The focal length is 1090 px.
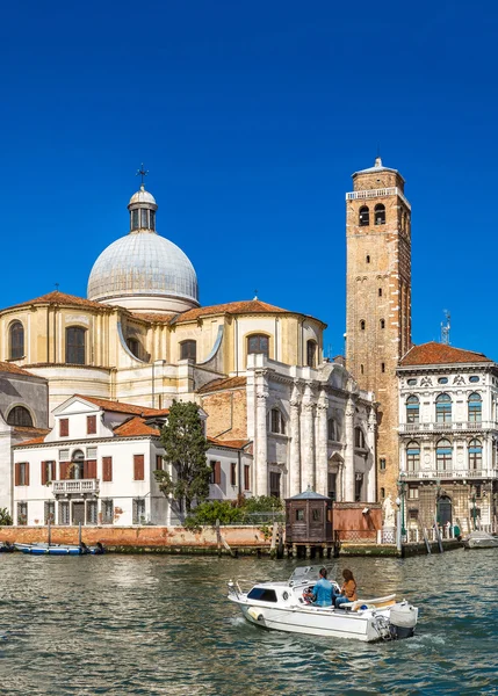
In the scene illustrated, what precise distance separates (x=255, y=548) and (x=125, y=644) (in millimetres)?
21400

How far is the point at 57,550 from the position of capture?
42.4 meters

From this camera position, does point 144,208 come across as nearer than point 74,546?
No

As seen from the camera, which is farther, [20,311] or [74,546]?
[20,311]

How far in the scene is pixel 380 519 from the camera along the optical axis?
52.8 metres

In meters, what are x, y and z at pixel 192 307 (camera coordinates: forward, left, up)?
(66.25, 3.47, 2.44)

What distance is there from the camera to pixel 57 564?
37.9 m

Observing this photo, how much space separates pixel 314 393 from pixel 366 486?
8.15m

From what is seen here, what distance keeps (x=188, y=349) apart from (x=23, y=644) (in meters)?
42.1

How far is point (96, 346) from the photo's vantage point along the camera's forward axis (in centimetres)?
5884

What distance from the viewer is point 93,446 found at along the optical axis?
48125 mm

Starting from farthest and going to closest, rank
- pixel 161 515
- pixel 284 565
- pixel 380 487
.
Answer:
pixel 380 487 > pixel 161 515 > pixel 284 565

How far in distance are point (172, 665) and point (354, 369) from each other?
48.0 m

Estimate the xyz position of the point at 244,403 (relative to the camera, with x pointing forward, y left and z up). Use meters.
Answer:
(55.22, 0.24, -2.80)

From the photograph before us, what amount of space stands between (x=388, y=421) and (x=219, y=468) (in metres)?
17.5

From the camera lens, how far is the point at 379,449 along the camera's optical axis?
215ft

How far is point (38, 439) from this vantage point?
50938 mm

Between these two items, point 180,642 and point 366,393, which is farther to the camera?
point 366,393

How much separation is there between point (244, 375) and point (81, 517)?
15.4 meters

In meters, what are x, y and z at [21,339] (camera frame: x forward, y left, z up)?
(58.81, 12.32, 0.47)

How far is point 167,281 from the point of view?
64.9 meters

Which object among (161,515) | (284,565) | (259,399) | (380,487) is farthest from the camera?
(380,487)

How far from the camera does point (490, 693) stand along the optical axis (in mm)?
16781
